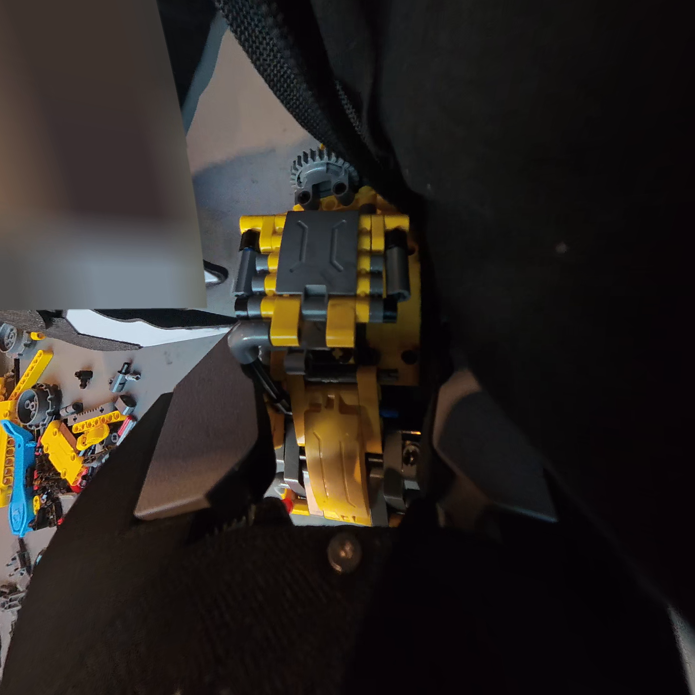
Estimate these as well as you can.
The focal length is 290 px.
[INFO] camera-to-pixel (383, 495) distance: 112 mm
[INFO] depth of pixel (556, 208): 42 mm
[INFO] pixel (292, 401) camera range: 113 mm
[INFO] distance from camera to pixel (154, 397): 222 mm
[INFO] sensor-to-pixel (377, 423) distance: 107 mm
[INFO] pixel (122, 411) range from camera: 222 mm
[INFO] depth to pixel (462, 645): 40 mm
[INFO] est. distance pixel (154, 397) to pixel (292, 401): 168 mm
